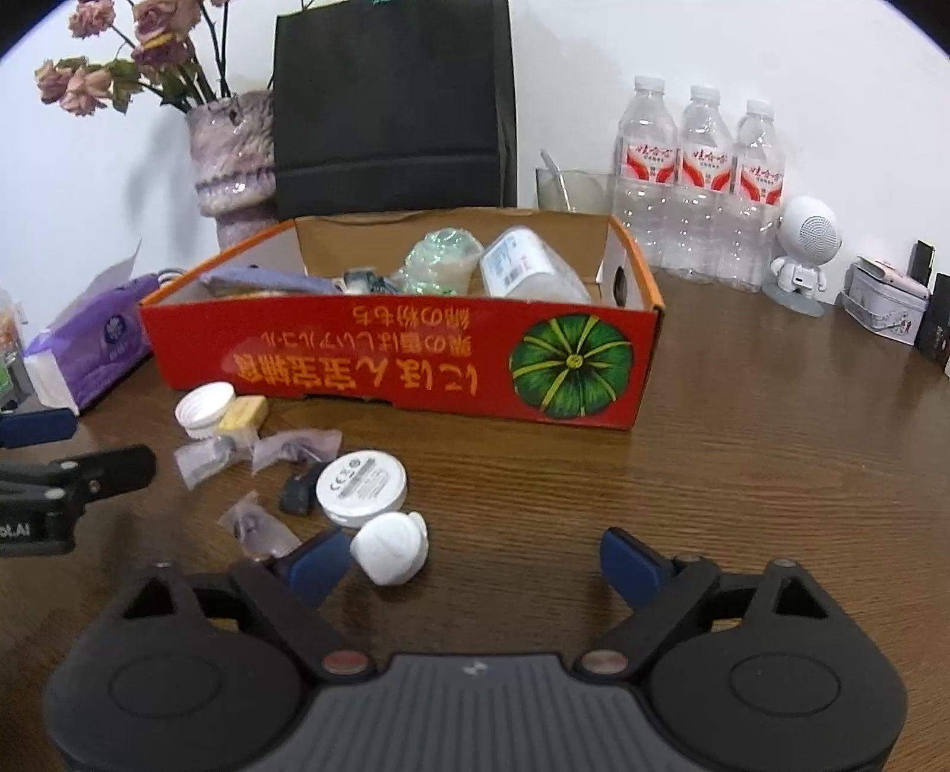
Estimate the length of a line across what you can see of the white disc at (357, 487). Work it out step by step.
Real size ≈ 4.2 cm
Endpoints: (319, 505), (404, 467)
Size in pixels = √((404 - 319)² + (505 - 467)²) = 93 px
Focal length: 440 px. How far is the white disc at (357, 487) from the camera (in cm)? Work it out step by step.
Distance = focal length × real size / size in pixels = 440 × 4.2 / 93 = 19.9 cm
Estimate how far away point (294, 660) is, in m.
0.057
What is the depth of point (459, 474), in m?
0.205
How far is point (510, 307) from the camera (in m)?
0.192
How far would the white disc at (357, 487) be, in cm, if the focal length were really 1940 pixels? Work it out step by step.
Distance = focal length × real size / size in pixels = 1940 × 4.2 / 93 = 87.6 cm
